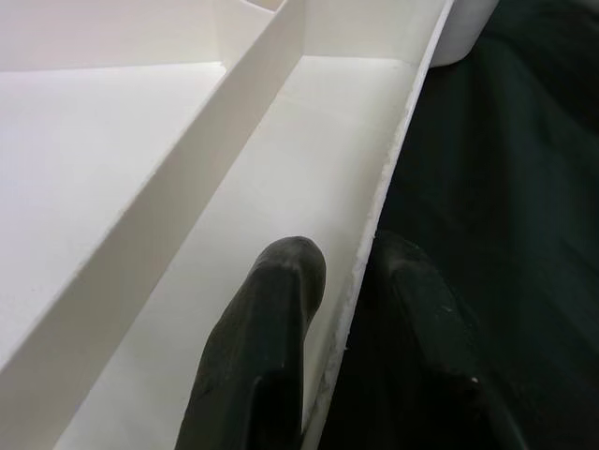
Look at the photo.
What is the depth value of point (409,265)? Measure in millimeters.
Approximately 72 mm.

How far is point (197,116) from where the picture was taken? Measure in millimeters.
The depth is 143 mm.

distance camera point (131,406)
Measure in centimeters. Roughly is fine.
It's roughly 12 cm from the lens.

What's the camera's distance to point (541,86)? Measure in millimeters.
Around 219 mm.

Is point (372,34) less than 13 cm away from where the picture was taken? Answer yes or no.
No.

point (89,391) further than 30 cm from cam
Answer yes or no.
No.

